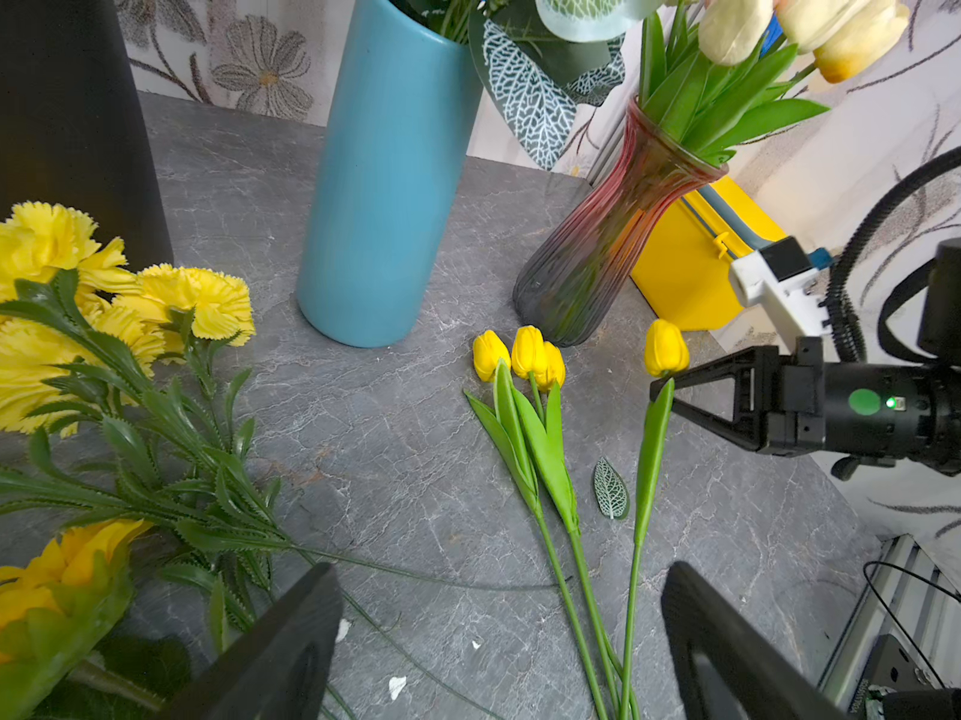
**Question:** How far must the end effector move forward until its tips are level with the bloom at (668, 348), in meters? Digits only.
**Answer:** 0.219

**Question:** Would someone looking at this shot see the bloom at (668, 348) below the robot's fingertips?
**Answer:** no

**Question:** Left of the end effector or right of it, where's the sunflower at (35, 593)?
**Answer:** left

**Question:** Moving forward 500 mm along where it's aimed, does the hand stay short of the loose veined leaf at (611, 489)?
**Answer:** no

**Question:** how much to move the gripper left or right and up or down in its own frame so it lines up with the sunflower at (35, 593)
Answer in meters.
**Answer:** 0.156 to the left, 0.040 down

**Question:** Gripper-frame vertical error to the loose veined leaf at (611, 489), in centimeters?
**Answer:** 17.2 down

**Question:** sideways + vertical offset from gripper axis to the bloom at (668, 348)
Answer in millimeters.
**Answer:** 133 to the right, 49 down

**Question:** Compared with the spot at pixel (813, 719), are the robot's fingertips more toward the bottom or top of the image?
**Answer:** top

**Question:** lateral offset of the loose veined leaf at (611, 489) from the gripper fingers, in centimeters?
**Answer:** 10.2 to the right

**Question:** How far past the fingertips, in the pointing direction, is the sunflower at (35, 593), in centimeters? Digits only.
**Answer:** 2.5

